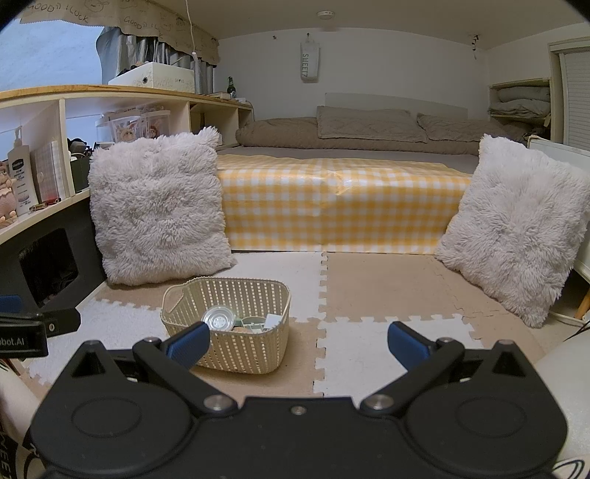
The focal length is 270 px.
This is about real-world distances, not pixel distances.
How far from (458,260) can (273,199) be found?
19.44 inches

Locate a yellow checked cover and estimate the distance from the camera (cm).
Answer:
(332, 210), 68.9 cm

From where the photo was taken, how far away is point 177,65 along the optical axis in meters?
1.289

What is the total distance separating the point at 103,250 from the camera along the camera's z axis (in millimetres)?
578

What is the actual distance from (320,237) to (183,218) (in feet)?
1.186

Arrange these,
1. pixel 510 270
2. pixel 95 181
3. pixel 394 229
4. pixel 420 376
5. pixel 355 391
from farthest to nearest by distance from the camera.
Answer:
pixel 394 229 > pixel 95 181 > pixel 510 270 > pixel 355 391 > pixel 420 376

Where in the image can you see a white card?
(272, 322)

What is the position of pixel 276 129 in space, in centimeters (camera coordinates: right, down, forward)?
(-16.2, -84.2, 169.2)

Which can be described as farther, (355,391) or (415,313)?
(415,313)

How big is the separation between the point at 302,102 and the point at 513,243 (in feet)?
6.142

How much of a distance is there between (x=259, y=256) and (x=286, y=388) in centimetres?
44.7

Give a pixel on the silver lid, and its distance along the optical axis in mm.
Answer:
[218,320], 418 mm

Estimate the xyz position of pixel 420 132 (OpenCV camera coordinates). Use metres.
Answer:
(0.819, -0.840, 1.619)

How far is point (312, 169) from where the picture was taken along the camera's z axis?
2.300 ft

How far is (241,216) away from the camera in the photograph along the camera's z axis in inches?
28.70

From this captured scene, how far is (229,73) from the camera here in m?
1.792

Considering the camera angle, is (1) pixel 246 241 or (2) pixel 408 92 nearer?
(1) pixel 246 241

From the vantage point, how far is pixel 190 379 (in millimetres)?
63

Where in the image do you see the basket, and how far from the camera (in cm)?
(240, 354), 35.8 cm

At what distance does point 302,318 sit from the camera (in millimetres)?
514

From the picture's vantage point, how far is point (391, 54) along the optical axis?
160.8 centimetres
